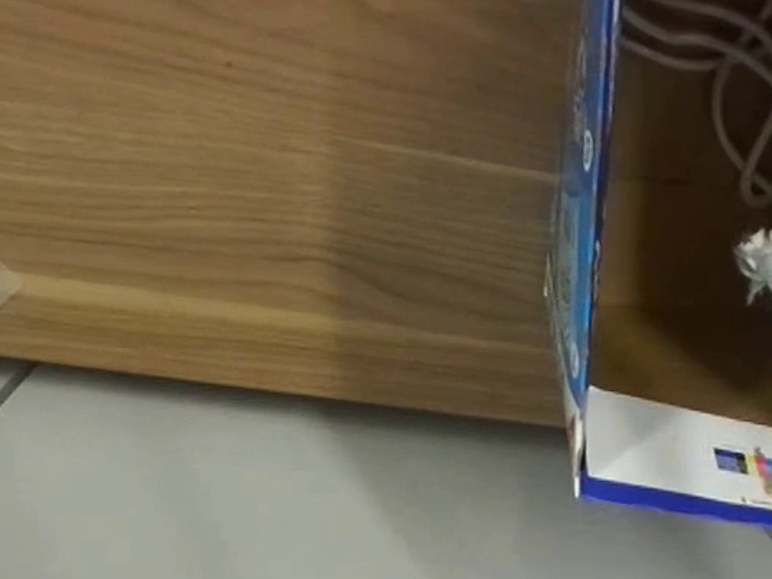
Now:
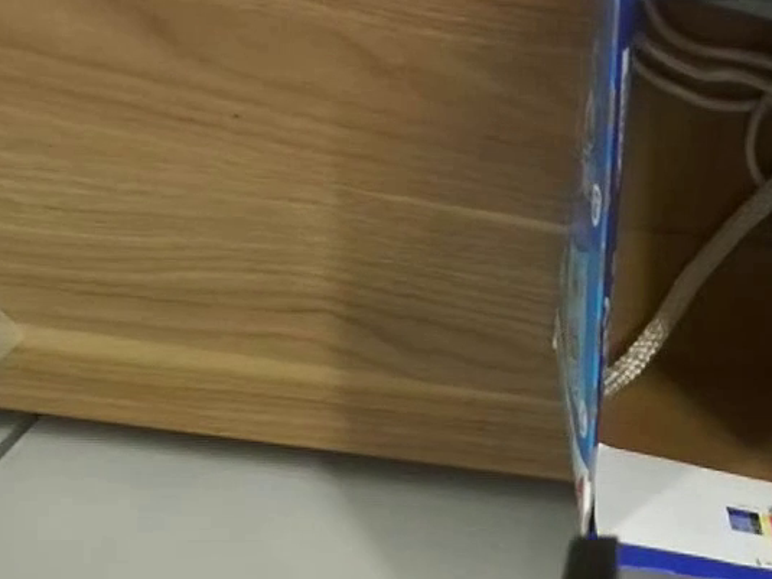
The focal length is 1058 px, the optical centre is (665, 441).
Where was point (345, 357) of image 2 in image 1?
[339, 305]
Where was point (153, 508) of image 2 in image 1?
[153, 454]
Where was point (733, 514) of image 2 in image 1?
[720, 455]
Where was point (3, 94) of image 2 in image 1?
out of view
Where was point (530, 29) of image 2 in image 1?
out of view
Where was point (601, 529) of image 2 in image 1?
[592, 467]
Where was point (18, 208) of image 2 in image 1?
[12, 157]
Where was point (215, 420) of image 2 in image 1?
[212, 368]
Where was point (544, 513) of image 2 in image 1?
[536, 458]
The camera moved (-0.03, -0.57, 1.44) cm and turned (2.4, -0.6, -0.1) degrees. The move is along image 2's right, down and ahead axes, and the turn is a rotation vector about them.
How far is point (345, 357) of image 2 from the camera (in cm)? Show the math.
In image 1: (339, 305)
Lens distortion: small
Without the rotation = (339, 305) rotated by (-2.4, 0.6, 0.1) degrees = (353, 350)
Parallax in x = 353 - 345 = 8 px, too small to triangulate
Estimated depth ≈ 61.0 cm
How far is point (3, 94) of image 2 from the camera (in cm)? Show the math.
In image 1: out of view, so can't triangulate
Estimated depth ≈ 52.8 cm
